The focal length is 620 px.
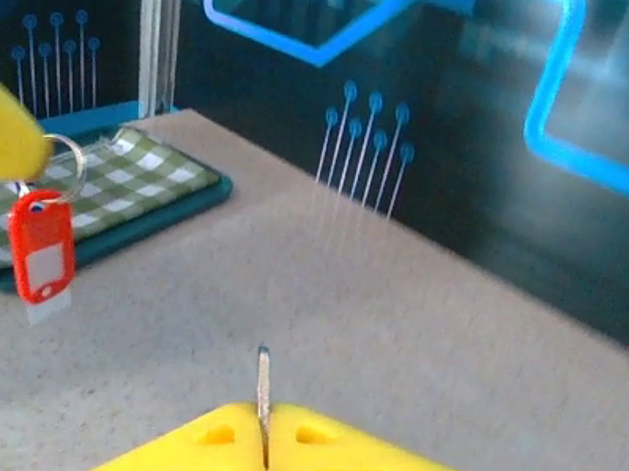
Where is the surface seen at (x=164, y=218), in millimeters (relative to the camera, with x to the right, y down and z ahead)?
(-157, -18, 635)

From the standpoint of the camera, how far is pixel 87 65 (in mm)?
835

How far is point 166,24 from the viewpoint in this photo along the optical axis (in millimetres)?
868

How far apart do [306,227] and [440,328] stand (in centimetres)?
18.8

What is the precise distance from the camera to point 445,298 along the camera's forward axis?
617mm

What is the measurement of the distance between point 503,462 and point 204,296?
0.273 m

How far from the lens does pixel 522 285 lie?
2.118 ft

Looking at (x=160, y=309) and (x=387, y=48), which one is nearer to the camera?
(x=160, y=309)

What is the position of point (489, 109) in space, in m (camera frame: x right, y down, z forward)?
(0.170, -0.124, 0.615)

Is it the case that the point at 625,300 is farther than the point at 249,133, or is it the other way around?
the point at 249,133

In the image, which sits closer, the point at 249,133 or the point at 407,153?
the point at 407,153

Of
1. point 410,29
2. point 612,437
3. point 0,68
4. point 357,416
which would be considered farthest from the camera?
point 0,68

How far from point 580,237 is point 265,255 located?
11.72 inches

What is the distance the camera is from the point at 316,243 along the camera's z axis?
2.159 ft

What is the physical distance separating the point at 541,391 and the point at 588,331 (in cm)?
11.6

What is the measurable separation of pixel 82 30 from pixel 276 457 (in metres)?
0.851

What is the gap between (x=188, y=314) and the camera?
0.528 m

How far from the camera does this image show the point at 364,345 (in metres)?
0.537

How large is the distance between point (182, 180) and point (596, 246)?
430mm

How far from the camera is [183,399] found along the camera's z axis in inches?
17.76

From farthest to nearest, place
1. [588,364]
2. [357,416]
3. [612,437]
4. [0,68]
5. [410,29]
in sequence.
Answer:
[0,68] → [410,29] → [588,364] → [612,437] → [357,416]

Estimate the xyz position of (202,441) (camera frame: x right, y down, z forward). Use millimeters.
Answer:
(-14, 26, 78)

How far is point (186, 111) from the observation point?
89.9 centimetres
